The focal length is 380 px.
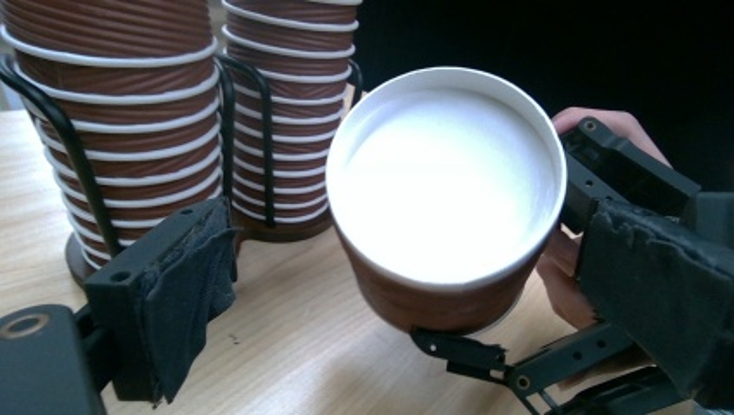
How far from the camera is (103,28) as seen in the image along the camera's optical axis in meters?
0.149

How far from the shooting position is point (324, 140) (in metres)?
0.274

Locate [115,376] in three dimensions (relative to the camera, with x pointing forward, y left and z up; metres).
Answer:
(0.064, 0.043, -0.029)

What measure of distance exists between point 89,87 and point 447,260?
0.164 m

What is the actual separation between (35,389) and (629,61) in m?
0.781

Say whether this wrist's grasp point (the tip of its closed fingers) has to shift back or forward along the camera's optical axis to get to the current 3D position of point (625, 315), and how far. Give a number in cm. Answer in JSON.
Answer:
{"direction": "back", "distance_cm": 3.1}

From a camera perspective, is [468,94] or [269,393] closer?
[468,94]

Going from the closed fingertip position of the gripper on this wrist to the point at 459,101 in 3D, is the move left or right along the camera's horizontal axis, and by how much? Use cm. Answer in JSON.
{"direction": "right", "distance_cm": 1.8}

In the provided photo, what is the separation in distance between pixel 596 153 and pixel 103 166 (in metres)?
0.229

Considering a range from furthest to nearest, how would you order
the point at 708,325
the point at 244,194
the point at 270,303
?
the point at 244,194, the point at 270,303, the point at 708,325

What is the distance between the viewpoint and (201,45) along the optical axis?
0.596 feet

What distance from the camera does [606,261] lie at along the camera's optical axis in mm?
84

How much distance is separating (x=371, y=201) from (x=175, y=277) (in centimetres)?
5.4

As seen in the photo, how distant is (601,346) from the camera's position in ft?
0.475

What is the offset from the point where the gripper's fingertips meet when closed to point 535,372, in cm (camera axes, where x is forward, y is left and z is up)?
(3.5, -5.6, -6.3)

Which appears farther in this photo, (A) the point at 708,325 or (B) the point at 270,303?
(B) the point at 270,303

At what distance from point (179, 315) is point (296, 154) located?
204mm

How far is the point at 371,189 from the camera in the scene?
0.108 m

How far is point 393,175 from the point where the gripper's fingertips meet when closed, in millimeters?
12

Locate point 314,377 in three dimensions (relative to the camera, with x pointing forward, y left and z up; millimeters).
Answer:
(208, 29, -95)

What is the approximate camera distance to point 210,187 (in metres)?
0.225

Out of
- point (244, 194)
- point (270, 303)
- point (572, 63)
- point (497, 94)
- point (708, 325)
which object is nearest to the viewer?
point (708, 325)

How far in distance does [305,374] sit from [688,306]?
0.608 ft

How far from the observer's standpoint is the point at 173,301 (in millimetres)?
69

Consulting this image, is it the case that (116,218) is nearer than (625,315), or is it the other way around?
(625,315)

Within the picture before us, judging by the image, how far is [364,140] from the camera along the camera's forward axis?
11.2 cm

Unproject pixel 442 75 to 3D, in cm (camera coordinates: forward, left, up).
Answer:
(10.9, -2.2, 3.9)
